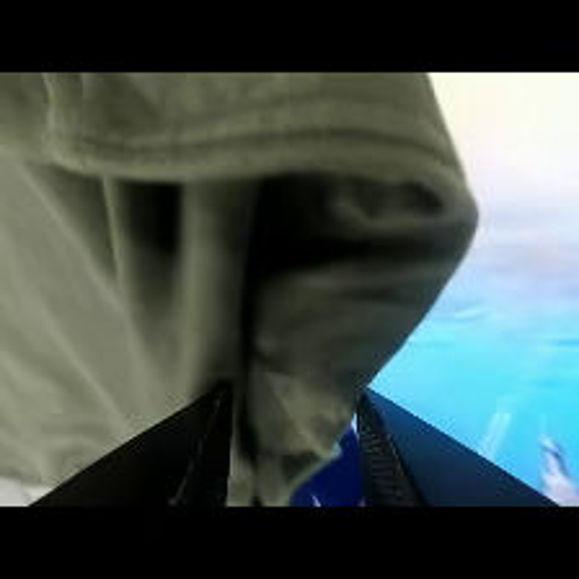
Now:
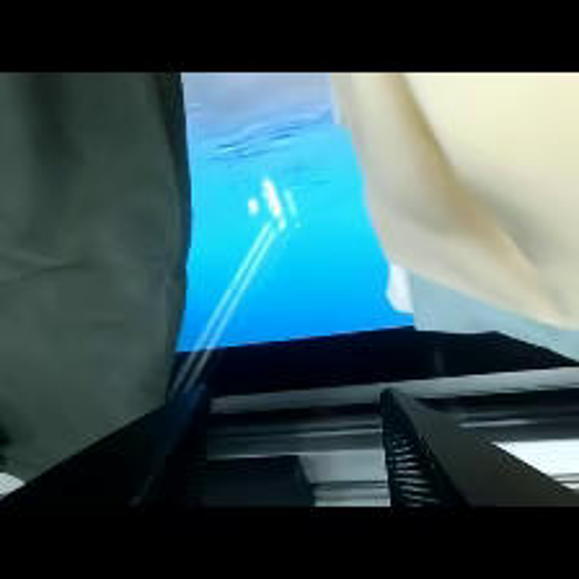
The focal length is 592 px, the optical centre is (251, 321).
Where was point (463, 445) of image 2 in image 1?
on the gripper
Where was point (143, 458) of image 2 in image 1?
on the gripper
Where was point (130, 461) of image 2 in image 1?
on the gripper
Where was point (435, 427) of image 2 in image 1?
on the gripper
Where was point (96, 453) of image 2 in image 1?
on the gripper
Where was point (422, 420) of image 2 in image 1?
on the gripper
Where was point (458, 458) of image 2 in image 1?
on the gripper
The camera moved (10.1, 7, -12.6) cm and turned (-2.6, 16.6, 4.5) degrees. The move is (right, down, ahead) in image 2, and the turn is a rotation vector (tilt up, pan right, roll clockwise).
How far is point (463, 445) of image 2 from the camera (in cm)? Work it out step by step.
In image 1: it moves with the camera, so can't triangulate
Estimated depth ≈ 13.1 cm
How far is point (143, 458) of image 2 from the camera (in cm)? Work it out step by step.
In image 1: it moves with the camera, so can't triangulate
Estimated depth ≈ 12.6 cm
